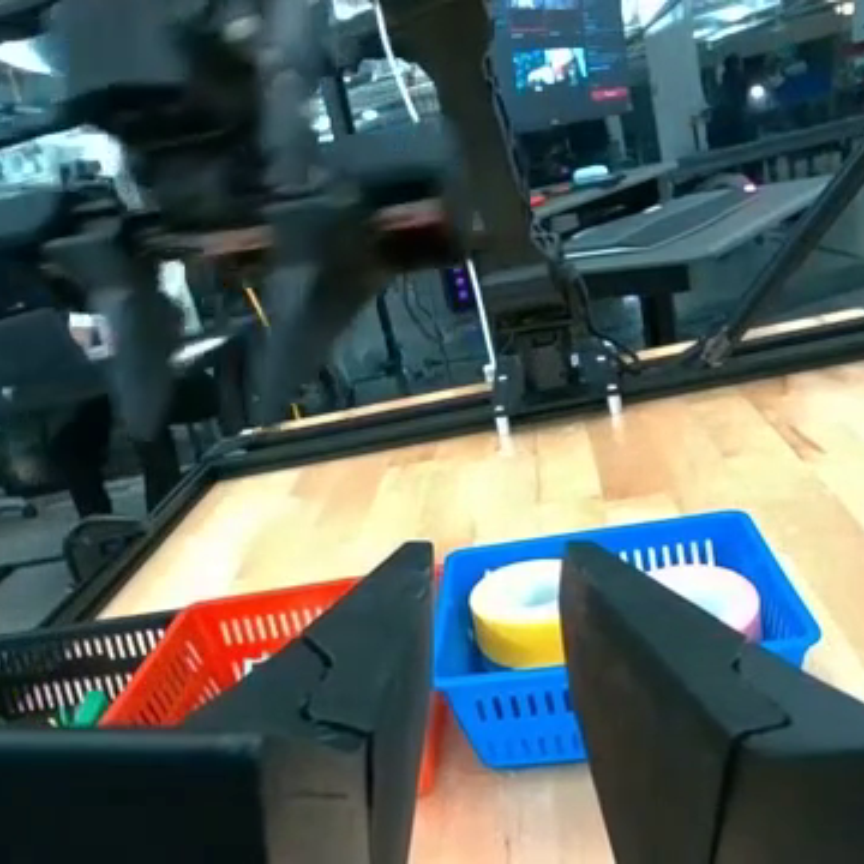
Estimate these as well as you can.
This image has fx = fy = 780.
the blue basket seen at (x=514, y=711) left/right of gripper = right
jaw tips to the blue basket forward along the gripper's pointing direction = 0.163 meters
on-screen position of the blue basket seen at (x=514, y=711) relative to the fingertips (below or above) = below
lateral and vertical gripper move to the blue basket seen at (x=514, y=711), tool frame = 0.027 meters right and 0.157 meters down
